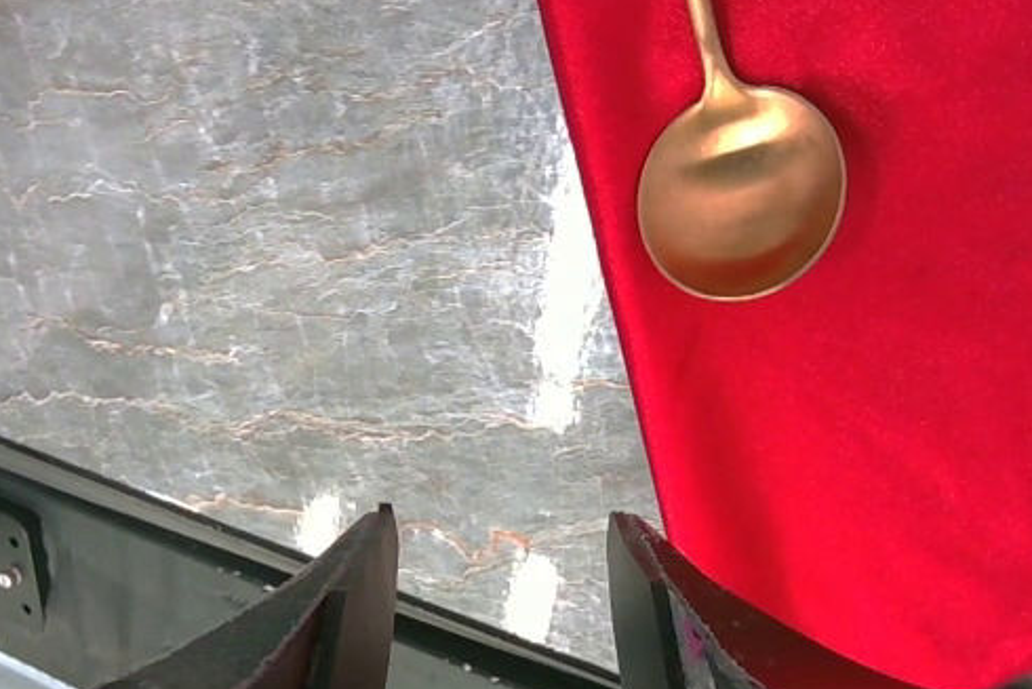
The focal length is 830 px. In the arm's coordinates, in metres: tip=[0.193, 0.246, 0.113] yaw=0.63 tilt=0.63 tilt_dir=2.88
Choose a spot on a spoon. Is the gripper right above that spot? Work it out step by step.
Spoon: pixel (742, 180)
Going straight down, the gripper lands at: (648, 369)
Offset right in the picture ≈ 0.024 m
Offset up in the picture ≈ 0.053 m
Picture right, in the arm's axes = (cos(yaw), sin(yaw)) = (cos(0.63), sin(0.63)) = (0.808, 0.589)
Picture up, in the arm's axes = (-sin(yaw), cos(yaw)) = (-0.589, 0.808)
Move = offset right · picture right + offset up · picture up = 0.024 · (0.808, 0.589) + 0.053 · (-0.589, 0.808) = (-0.012, 0.057) m
New position = tip + move = (0.193, 0.246) + (-0.012, 0.057) = (0.181, 0.303) m
Distance to move = √((-0.012)² + 0.057²) = 0.058 m
Lined up (within 0.02 m)? 0.058 ≥ 0.02, so no
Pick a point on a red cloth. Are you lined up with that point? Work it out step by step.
Red cloth: pixel (921, 449)
Going straight down, the gripper lands at: (648, 369)
Offset right in the picture ≈ 0.073 m
Offset up in the picture ≈ -0.014 m
Picture right, in the arm's axes = (cos(yaw), sin(yaw)) = (cos(0.63), sin(0.63)) = (0.808, 0.589)
Picture up, in the arm's axes = (-sin(yaw), cos(yaw)) = (-0.589, 0.808)
Move = offset right · picture right + offset up · picture up = 0.073 · (0.808, 0.589) + (-0.014) · (-0.589, 0.808) = (0.067, 0.032) m
New position = tip + move = (0.193, 0.246) + (0.067, 0.032) = (0.260, 0.278) m
Distance to move = √(0.067² + 0.032²) = 0.074 m
Lined up (within 0.02 m)? 0.074 ≥ 0.02, so no
